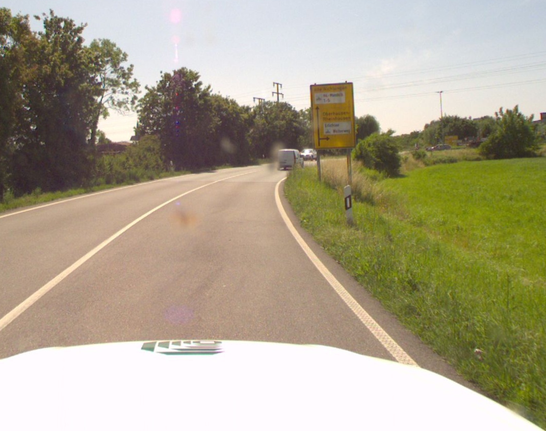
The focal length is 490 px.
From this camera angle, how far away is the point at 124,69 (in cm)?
2632

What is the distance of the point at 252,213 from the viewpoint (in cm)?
1304

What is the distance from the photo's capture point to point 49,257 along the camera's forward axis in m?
7.07

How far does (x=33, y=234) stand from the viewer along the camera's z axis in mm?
8956

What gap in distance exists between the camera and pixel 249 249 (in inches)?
325

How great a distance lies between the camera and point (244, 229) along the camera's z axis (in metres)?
10.3

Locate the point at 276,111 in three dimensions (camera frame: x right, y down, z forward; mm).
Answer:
(35, -14656, 70451)

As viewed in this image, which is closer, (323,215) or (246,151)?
(323,215)

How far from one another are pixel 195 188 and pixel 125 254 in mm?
15096

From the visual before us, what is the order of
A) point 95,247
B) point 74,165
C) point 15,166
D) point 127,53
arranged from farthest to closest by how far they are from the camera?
point 127,53, point 74,165, point 15,166, point 95,247

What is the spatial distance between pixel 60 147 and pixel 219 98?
31.9 m

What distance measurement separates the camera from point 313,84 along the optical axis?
21.8 m

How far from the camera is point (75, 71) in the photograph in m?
21.3

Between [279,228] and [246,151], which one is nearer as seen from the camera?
[279,228]

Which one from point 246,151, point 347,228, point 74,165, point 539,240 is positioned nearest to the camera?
point 347,228

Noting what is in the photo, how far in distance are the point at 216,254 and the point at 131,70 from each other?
898 inches

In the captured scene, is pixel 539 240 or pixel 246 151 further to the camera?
pixel 246 151

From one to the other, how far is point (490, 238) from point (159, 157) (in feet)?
85.7

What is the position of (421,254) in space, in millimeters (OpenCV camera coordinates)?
(2008, 518, 7764)

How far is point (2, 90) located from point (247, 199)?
9221 millimetres

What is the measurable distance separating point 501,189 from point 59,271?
30488mm

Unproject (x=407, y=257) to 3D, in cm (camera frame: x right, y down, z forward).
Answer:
(164, 49, 698)

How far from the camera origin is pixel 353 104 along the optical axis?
71.9 feet
